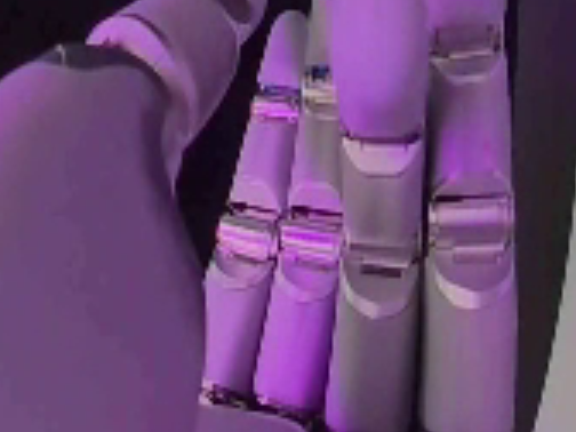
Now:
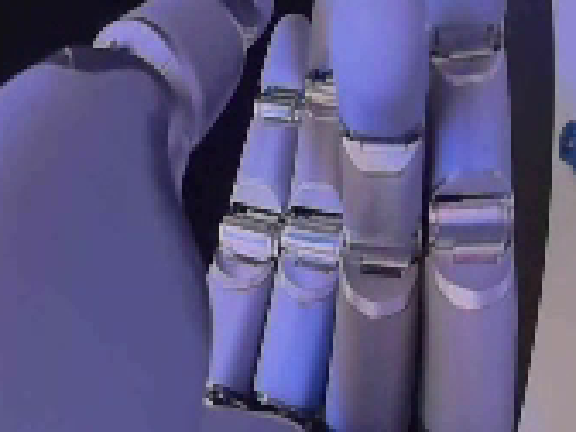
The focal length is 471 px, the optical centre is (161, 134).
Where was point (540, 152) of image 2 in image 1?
[567, 110]
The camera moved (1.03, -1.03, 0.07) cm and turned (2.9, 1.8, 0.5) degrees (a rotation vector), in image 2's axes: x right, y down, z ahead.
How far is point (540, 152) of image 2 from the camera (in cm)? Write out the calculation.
In image 1: (567, 110)
Lens distortion: too large to triangulate
Depth by eye: about 21.9 cm
